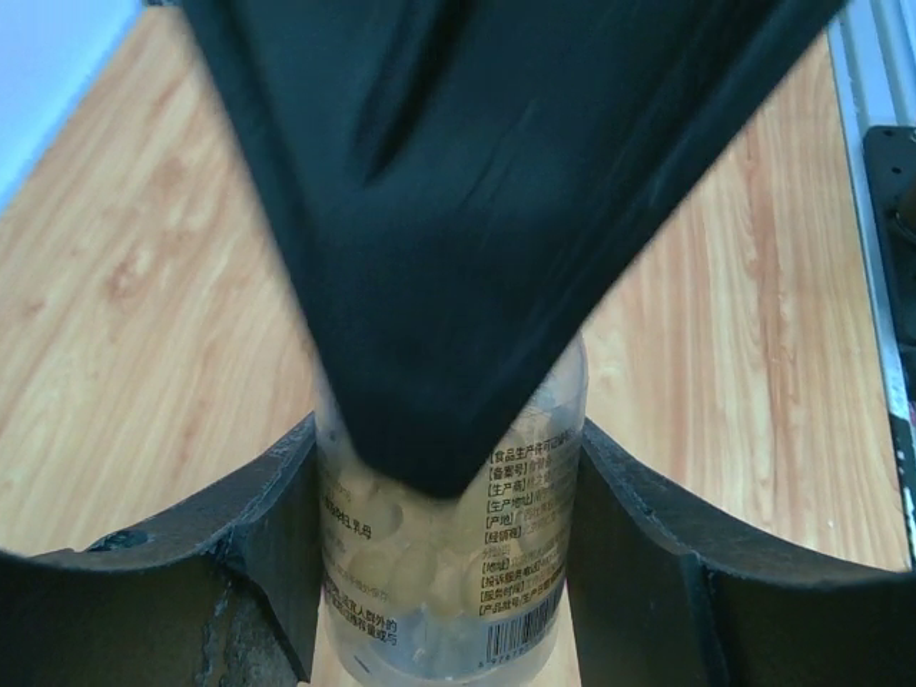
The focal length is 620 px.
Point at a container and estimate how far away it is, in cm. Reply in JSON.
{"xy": [442, 583], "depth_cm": 10.3}
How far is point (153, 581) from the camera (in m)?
0.052
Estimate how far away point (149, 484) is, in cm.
40.2
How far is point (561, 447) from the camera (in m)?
0.106
